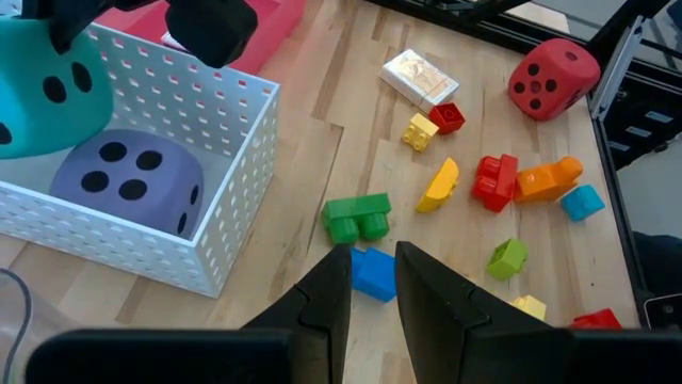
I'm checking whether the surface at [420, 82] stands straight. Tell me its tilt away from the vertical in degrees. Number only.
88

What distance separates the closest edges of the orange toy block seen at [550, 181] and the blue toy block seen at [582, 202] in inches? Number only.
0.5

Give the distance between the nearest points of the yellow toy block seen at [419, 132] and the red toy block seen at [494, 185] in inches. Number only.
2.5

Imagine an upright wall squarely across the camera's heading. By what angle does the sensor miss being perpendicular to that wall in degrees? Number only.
33

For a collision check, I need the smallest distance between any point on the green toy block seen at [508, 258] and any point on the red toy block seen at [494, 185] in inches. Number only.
1.8

